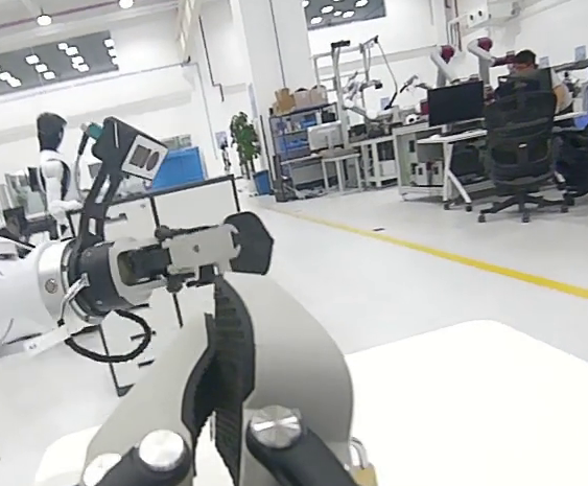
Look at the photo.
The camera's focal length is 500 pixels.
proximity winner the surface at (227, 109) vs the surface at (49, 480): the surface at (49, 480)
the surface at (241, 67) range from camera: 677 cm
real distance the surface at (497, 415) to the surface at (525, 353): 14 cm
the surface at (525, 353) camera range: 60 cm
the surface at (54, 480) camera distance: 48 cm
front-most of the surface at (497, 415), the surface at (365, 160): the surface at (497, 415)
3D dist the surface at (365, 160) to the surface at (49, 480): 625 cm
